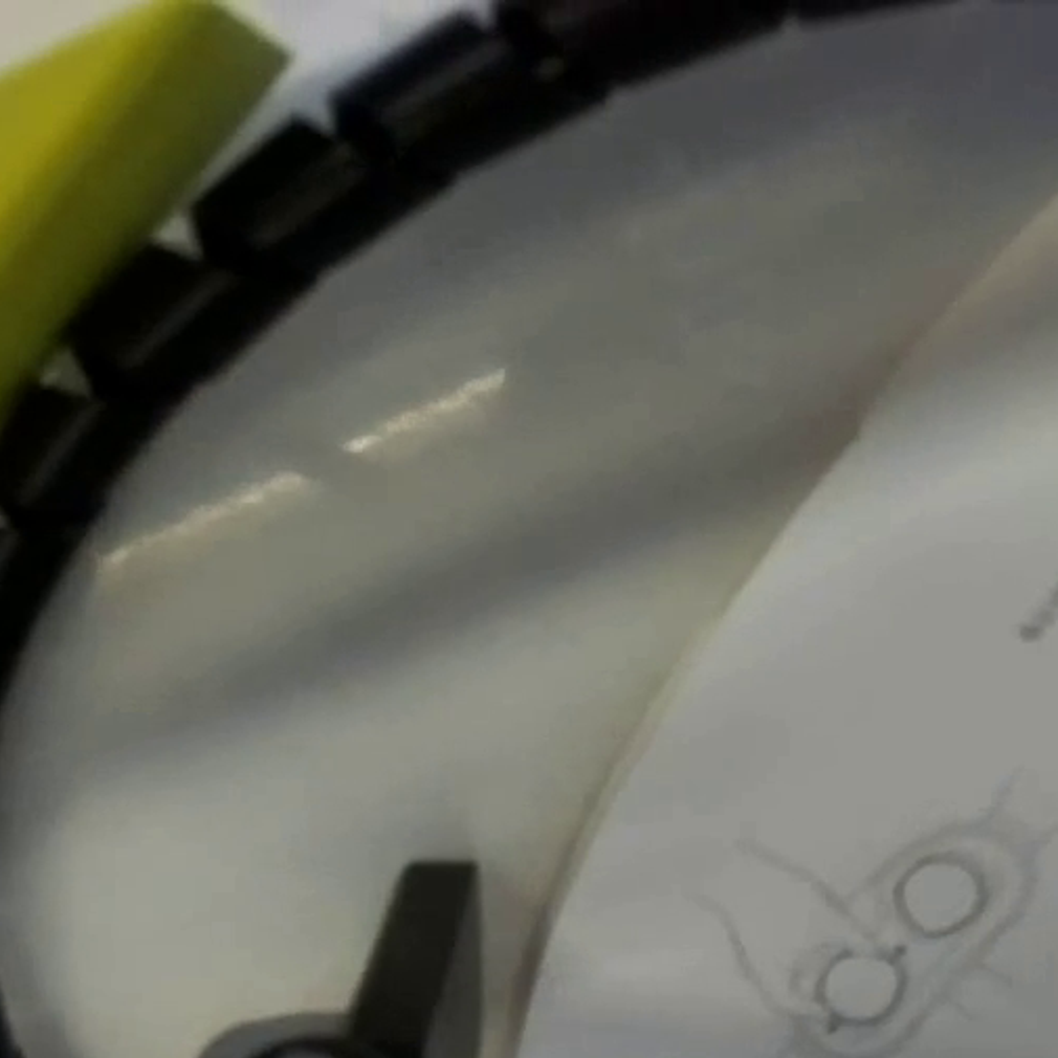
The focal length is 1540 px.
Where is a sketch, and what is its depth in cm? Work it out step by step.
Pixel: (883, 956)
Edge pixels: (748, 985), (1056, 823)
Span in pixels = √((1056 - 748)² + (985 - 823)²) = 348 px
Actual span ≈ 3.4 cm
Distance from the camera = focal length · actual span / span in pixels = 1540 · 3.4 / 348 = 15.0 cm
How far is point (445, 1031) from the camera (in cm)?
13.4
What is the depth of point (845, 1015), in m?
0.156
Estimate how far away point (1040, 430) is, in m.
0.133
